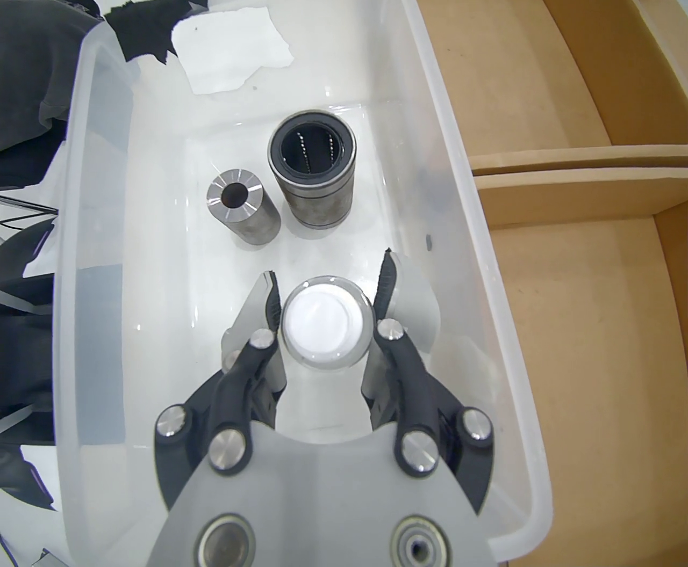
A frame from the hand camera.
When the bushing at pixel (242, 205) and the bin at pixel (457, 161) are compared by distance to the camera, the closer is the bin.
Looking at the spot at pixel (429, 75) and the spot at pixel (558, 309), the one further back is the spot at pixel (558, 309).
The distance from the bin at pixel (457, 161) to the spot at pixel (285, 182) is 9 cm.
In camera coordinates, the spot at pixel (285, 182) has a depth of 14 cm.
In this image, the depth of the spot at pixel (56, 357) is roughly 11 cm.
